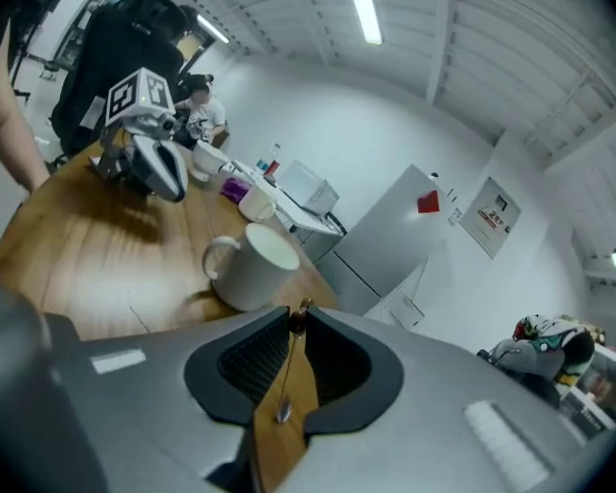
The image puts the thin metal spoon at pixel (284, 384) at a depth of 16 cm.
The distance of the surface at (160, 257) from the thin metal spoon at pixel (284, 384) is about 21 cm.
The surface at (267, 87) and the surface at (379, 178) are 256 cm apart.
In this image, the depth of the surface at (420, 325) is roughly 124 cm.
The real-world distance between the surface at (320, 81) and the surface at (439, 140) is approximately 182 cm.
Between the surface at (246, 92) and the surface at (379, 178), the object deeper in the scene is the surface at (246, 92).
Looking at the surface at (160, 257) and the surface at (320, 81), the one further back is the surface at (320, 81).
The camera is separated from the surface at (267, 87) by 212 cm.
